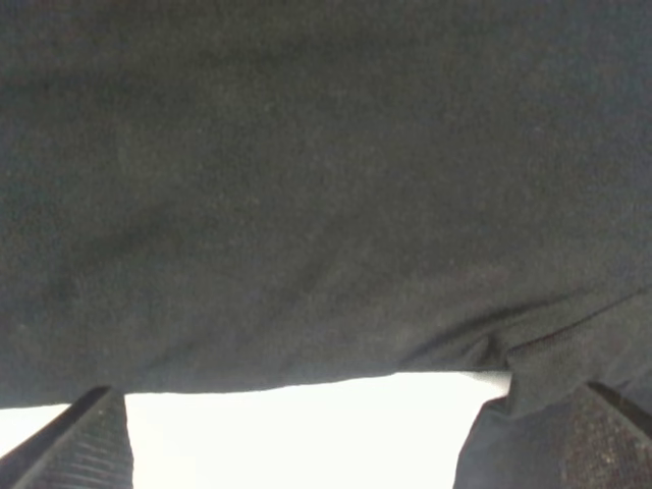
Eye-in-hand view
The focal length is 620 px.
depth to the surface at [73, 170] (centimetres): 15.2
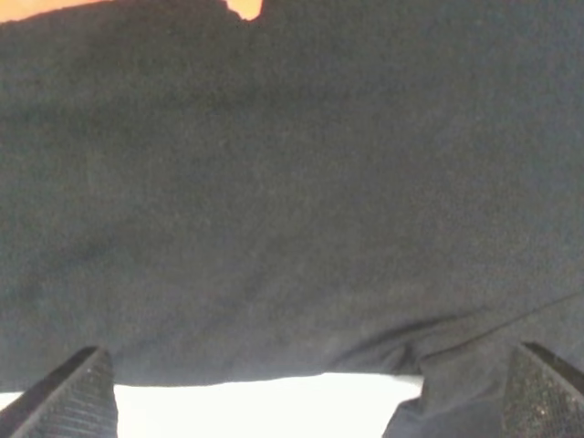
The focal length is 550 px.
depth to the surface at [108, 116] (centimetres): 14.6
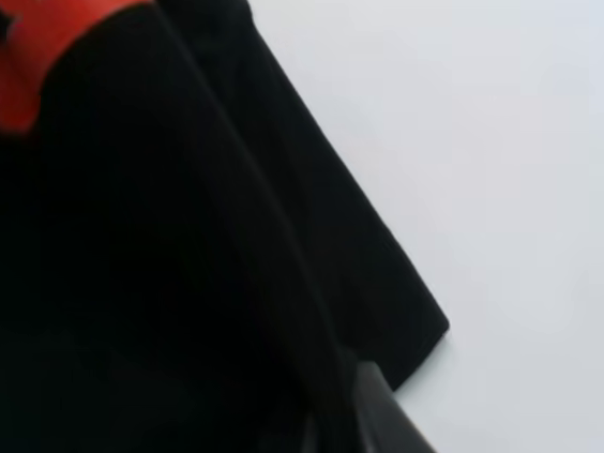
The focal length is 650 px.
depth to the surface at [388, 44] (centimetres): 21.8
